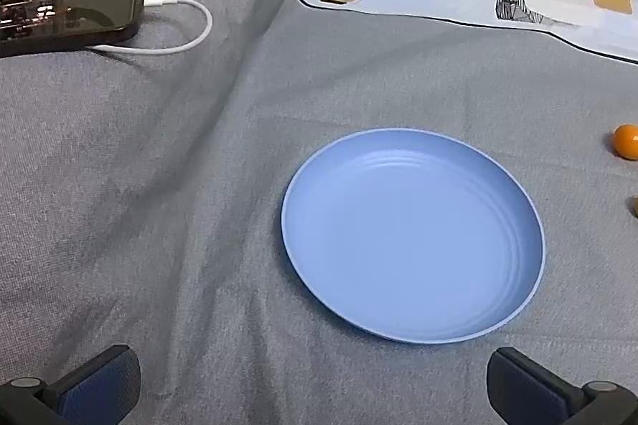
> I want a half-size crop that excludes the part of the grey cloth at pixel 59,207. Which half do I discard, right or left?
left
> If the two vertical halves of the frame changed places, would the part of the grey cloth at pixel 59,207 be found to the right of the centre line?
yes
